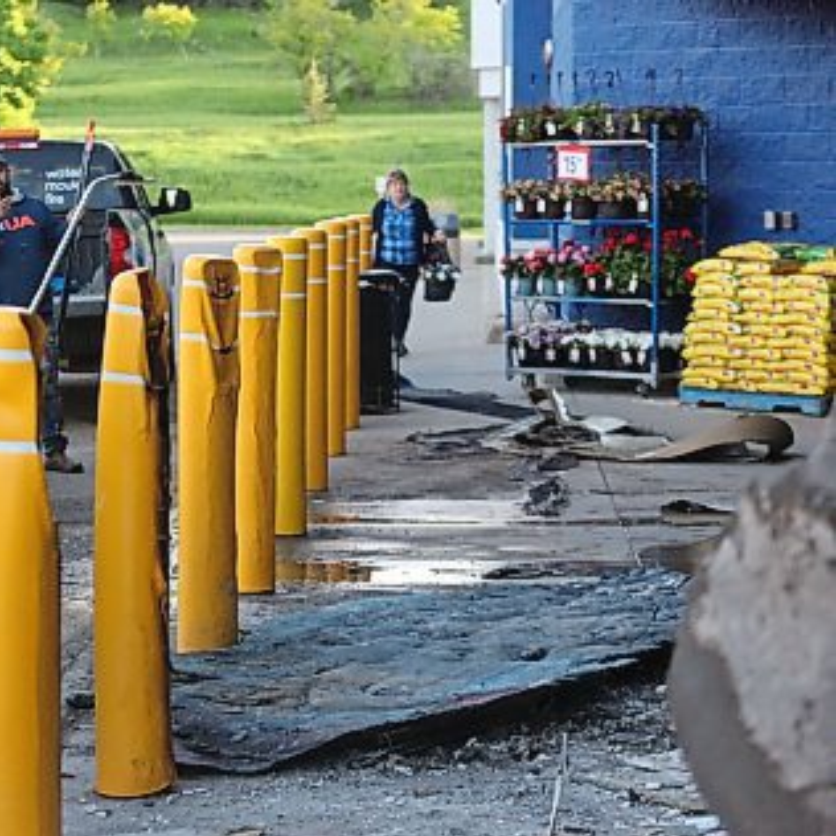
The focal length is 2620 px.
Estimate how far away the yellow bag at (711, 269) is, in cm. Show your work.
Edge pixels: (689, 272), (734, 263)
Real size: about 31.6 cm
Apparent size = sqrt((734 - 689)^2 + (272 - 263)^2) = 46 px
Depth = focal length * real size / apparent size = 2620 * 31.6 / 46 = 1799.8 cm
